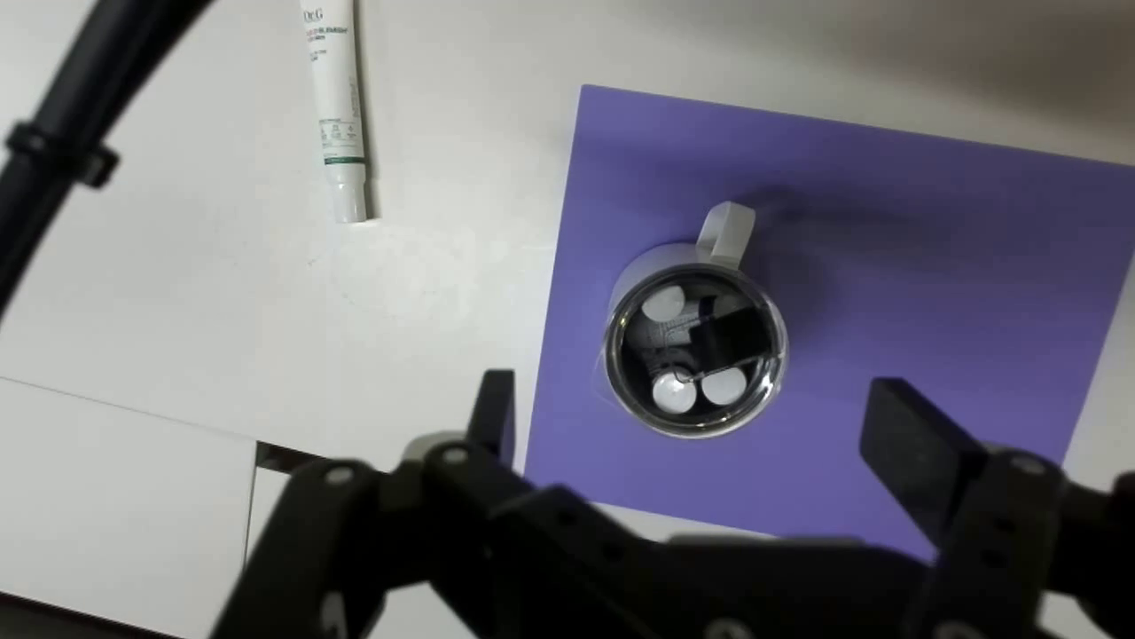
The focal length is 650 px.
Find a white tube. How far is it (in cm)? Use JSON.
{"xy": [337, 98], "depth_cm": 37.3}
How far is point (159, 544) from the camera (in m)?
0.47
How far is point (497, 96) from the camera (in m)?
0.38
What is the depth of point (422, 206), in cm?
40.1
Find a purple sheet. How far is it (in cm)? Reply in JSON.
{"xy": [958, 293], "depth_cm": 38.7}
